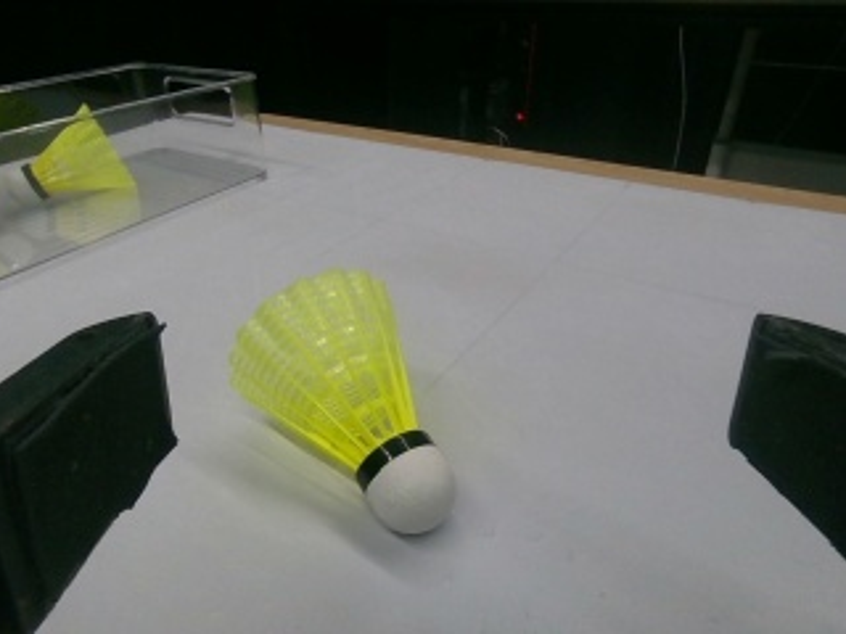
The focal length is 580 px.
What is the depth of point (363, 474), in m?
0.169
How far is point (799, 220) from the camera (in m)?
0.360
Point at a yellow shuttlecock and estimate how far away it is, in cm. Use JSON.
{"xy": [77, 165], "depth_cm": 32.9}
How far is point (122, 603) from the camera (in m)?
0.158
